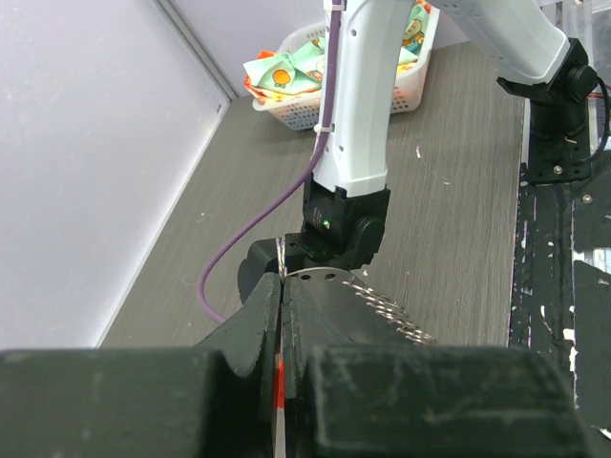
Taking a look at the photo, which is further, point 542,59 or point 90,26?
point 90,26

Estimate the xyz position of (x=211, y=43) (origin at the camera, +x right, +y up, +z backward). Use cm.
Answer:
(-23.7, 46.7, -102.7)

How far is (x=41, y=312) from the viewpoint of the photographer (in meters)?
0.726

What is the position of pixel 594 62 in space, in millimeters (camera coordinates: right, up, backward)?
(430, 248, -632)

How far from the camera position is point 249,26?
0.957 m

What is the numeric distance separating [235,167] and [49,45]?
16.55 inches

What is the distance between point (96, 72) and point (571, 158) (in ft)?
2.793

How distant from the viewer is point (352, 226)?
1.292 ft

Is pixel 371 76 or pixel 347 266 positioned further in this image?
pixel 347 266

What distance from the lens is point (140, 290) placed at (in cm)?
82.5

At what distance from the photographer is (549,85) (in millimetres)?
490

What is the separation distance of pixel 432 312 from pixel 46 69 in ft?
2.578

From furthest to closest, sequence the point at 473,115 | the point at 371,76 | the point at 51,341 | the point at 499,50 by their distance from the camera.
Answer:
the point at 51,341 → the point at 473,115 → the point at 499,50 → the point at 371,76

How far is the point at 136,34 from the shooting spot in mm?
903

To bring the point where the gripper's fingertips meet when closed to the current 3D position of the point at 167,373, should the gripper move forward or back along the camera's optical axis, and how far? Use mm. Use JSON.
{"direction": "back", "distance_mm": 116}

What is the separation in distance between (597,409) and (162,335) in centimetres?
62.1

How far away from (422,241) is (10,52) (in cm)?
75.7

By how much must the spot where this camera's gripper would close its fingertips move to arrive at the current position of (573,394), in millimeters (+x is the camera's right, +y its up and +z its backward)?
(272, -144, -263)

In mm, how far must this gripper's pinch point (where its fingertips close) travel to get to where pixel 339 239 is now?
251

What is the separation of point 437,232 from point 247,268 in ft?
1.015

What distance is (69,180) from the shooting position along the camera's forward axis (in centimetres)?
77.2

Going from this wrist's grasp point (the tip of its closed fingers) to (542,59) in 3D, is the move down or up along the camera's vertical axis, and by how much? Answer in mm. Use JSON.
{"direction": "up", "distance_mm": 203}

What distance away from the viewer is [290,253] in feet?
1.273

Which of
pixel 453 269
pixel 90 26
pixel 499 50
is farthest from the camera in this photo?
pixel 90 26

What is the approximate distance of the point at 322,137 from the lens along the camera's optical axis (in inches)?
14.74

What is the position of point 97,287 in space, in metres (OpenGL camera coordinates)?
(-0.424, -0.120, -0.819)

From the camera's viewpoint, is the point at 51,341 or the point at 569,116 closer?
the point at 569,116
